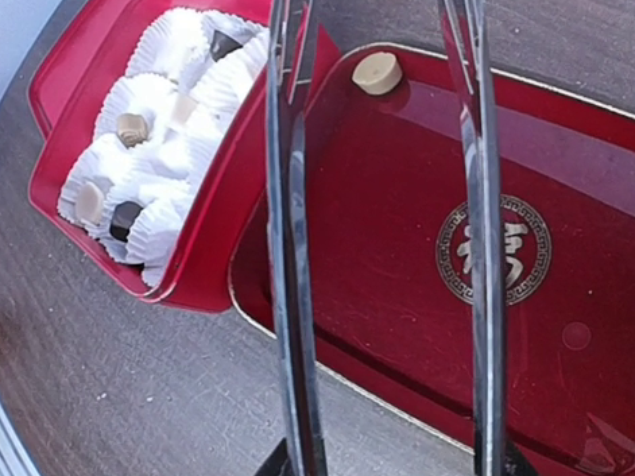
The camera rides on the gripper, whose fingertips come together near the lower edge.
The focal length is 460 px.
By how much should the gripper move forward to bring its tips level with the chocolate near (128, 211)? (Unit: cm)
18.1
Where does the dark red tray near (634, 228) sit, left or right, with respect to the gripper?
right
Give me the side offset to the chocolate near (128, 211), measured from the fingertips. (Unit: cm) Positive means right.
-17.1
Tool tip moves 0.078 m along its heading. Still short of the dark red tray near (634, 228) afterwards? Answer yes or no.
yes
